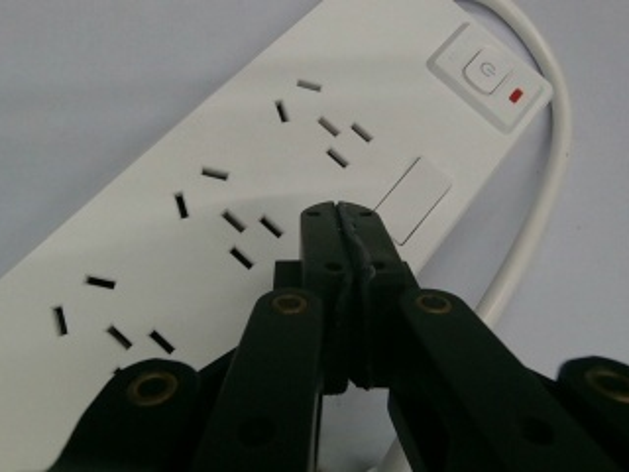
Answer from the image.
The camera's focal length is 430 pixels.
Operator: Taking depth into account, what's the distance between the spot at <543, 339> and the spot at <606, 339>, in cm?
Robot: 2.8 cm.
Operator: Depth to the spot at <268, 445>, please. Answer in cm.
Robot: 4.9 cm.
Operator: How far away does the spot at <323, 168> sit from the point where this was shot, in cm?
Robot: 13.5 cm.
